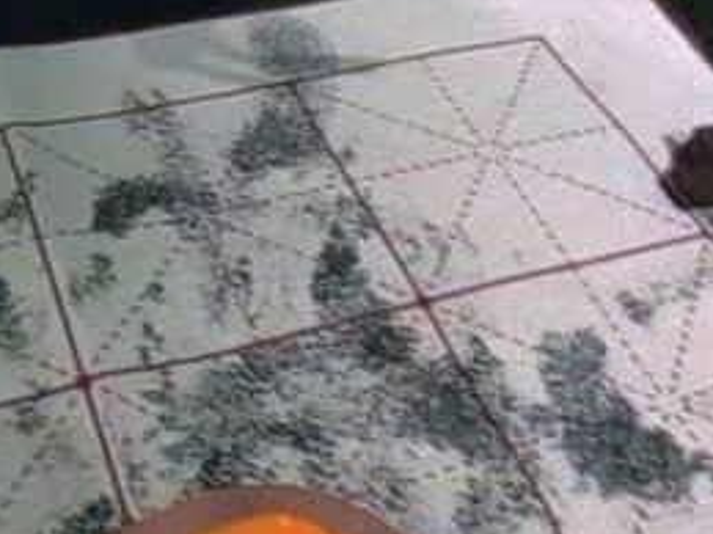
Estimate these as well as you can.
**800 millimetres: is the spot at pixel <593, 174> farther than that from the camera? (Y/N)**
N

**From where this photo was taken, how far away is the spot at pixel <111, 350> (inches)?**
Approximately 11.1 inches.

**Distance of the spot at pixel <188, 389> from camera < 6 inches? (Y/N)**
N

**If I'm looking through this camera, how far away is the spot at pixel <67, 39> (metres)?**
Maybe 0.361 metres.

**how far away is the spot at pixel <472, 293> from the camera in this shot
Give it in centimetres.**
Approximately 31.8 centimetres.

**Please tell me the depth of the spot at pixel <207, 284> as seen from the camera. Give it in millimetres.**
Estimated at 302 millimetres.

